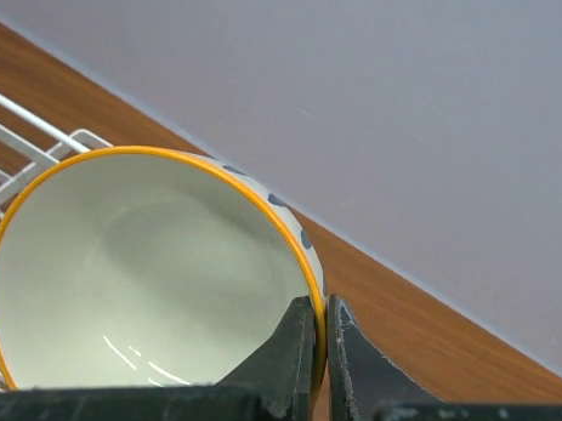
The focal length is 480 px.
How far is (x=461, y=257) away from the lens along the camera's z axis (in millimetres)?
426

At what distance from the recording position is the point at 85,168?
0.495 feet

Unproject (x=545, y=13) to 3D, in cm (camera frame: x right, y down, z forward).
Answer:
(15.8, -11.8, 28.0)

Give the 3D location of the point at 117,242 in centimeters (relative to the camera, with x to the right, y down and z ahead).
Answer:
(-5.8, 1.1, 17.4)

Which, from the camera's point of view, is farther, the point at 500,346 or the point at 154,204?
the point at 500,346

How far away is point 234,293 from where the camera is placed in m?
0.176

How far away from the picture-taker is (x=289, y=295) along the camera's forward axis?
0.166 meters

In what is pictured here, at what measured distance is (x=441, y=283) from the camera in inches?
17.93

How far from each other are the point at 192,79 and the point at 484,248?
0.300 m

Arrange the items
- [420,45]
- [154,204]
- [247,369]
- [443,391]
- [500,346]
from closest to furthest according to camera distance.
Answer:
[247,369] → [154,204] → [420,45] → [443,391] → [500,346]

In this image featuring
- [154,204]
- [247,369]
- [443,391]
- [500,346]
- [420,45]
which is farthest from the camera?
[500,346]

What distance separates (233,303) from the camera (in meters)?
0.177

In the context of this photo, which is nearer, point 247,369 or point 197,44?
point 247,369

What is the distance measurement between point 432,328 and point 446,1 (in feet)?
0.934

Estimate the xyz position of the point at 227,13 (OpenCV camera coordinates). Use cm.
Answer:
(-4.1, -15.2, 38.8)

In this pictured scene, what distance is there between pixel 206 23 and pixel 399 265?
27.8 centimetres

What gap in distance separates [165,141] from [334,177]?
169mm

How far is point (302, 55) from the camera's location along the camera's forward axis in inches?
14.90

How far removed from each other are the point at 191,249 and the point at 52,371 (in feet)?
0.203

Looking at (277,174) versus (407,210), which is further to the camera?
(277,174)

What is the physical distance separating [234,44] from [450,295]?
0.306 metres

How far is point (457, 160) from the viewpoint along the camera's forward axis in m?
0.370

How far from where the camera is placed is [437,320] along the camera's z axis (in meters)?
0.449
